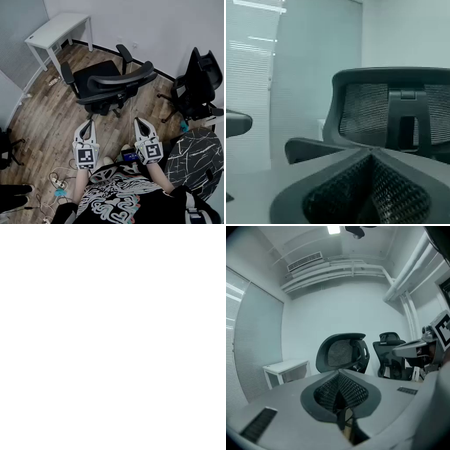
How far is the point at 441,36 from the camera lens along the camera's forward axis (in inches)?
42.98

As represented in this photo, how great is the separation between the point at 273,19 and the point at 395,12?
1.444 m

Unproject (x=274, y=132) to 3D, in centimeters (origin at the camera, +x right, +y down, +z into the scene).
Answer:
(-64.9, 22.3, 167.8)

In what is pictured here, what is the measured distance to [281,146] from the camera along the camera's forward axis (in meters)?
1.727

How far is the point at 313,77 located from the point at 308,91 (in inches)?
6.25

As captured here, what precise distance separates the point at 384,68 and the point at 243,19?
1.769m

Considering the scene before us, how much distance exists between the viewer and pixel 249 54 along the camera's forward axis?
4.794ft

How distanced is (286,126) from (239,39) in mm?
994

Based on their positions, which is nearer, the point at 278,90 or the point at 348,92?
the point at 348,92

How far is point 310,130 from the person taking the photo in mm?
1813

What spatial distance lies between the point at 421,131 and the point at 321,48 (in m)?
1.721

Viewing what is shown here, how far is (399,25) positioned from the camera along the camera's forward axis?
1.559 metres

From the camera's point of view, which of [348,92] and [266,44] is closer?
[348,92]

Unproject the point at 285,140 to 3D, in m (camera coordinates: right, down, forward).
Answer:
(-0.554, 0.311, 1.729)

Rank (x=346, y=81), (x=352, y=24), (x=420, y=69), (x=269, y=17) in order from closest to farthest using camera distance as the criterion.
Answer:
(x=420, y=69), (x=346, y=81), (x=269, y=17), (x=352, y=24)

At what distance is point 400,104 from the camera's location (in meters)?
0.202

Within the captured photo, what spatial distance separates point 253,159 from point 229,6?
1.552 meters

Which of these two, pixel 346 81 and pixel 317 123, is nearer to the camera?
pixel 346 81

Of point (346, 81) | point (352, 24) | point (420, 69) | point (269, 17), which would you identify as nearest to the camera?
point (420, 69)

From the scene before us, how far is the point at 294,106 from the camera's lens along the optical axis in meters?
1.714

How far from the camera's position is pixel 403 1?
4.722ft

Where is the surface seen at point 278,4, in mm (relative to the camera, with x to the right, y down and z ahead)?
(-700, -1105, 1450)

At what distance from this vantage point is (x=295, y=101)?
67.32 inches
